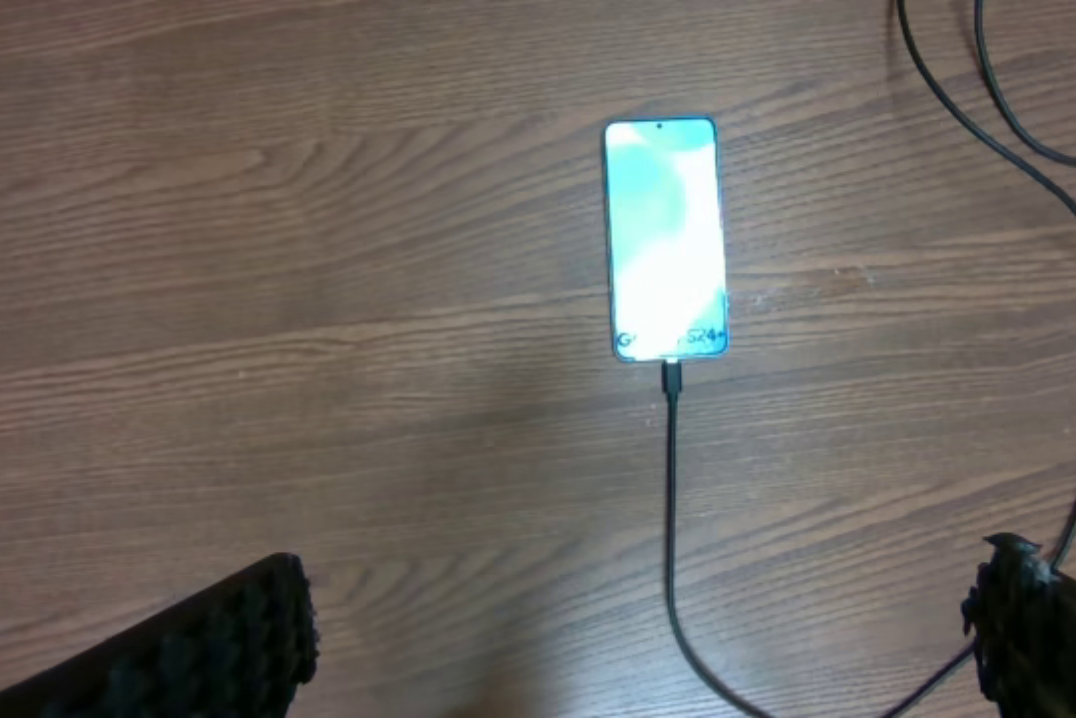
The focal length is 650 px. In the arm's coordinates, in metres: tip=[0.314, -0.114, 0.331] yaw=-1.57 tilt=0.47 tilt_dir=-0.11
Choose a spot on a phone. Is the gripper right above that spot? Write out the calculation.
Phone: at (668, 272)
Where the gripper would land: (591, 417)
Offset right in the picture ≈ 0.049 m
Offset up in the picture ≈ 0.096 m
Picture right, in the arm's axes = (cos(yaw), sin(yaw)) = (cos(-1.57), sin(-1.57)) = (0.001, -1.000)
Picture up, in the arm's axes = (-sin(yaw), cos(yaw)) = (1.000, 0.001)
Move = offset right × picture right + offset up × picture up = 0.049 × (0.001, -1.000) + 0.096 × (1.000, 0.001) = (0.096, -0.049) m
New position = tip + move = (0.314, -0.114) + (0.096, -0.049) = (0.410, -0.163) m
Distance to move = √(0.096² + (-0.049)²) = 0.108 m
Lined up (within 0.02 m)? 0.108 ≥ 0.02, so no
